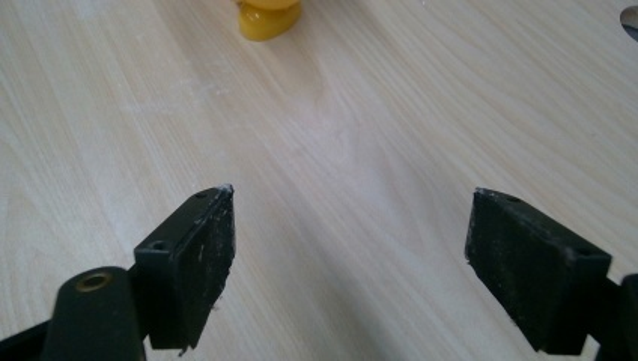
Taking depth into account, what's the distance between point [447, 140] and point [480, 107], in cm? Roughly is fine.

4 centimeters

Work out how far point [404, 300] is from the camera's viewpoint. In cm, please. Roughly is fine.

17 centimeters

which one closer to camera, point [315, 158] or point [572, 83]?

Point [315, 158]

Can you tell how far point [41, 113] is from the camera, in cm? Roughly is fine.

20 centimeters

